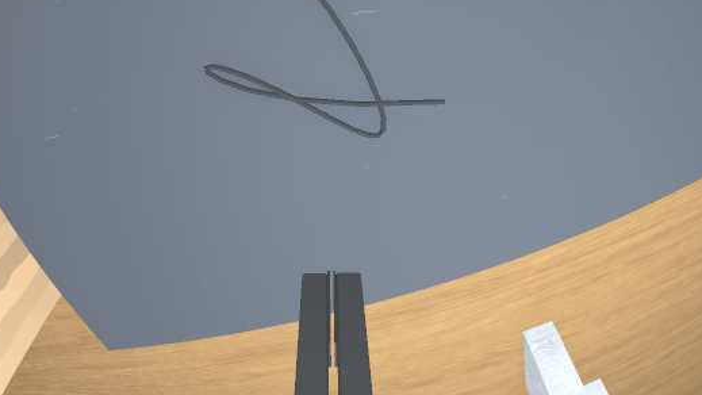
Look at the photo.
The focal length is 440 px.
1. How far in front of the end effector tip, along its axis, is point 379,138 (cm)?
17.4
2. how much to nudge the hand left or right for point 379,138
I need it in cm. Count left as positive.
-3.5
